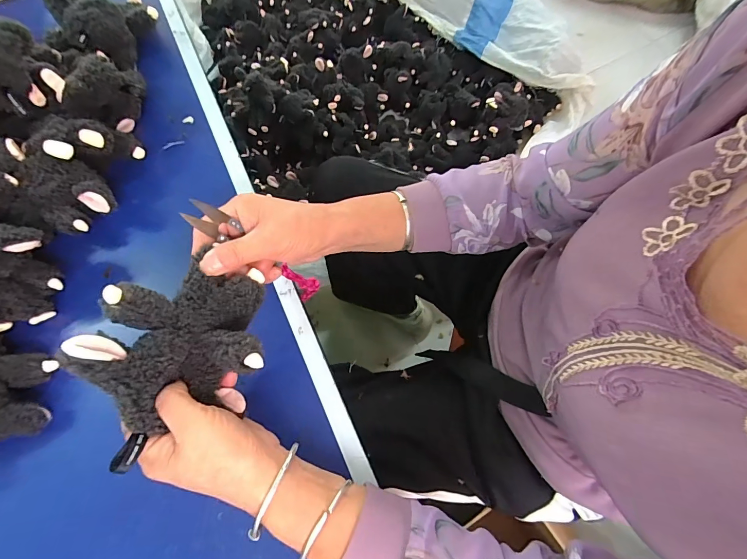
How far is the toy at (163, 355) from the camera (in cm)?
28.3
